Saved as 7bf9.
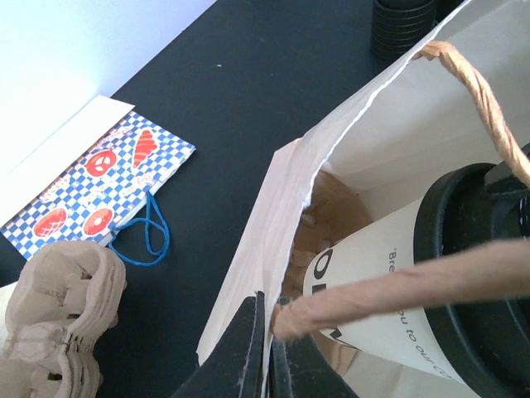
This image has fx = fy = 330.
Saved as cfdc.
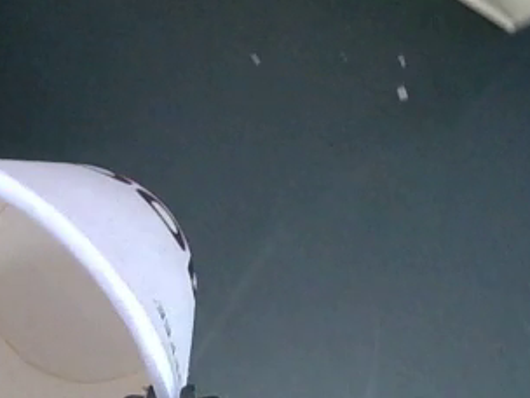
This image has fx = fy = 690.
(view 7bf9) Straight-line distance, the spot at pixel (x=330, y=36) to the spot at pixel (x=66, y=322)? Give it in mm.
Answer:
around 590mm
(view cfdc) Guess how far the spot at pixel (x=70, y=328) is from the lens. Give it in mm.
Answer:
around 183mm
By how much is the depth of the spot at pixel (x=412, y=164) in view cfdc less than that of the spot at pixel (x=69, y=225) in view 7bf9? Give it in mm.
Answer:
100mm
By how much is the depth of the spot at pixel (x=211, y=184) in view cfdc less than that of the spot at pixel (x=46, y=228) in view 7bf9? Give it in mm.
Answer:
128mm
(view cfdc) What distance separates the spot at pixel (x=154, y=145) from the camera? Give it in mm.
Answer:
around 341mm
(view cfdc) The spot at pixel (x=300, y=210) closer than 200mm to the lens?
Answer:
no
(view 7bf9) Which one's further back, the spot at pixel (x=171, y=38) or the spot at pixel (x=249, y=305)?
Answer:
the spot at pixel (x=171, y=38)
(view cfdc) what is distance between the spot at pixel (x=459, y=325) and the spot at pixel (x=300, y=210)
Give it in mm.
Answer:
around 102mm
